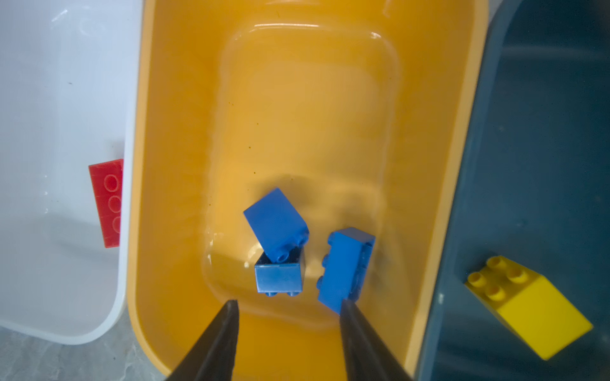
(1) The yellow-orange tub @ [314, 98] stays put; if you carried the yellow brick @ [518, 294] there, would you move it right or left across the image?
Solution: Left.
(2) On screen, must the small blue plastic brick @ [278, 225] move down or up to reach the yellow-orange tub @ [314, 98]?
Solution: Up.
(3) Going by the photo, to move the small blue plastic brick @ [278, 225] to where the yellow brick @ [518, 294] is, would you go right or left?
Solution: Right.
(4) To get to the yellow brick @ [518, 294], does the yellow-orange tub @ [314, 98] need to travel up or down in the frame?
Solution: Down.
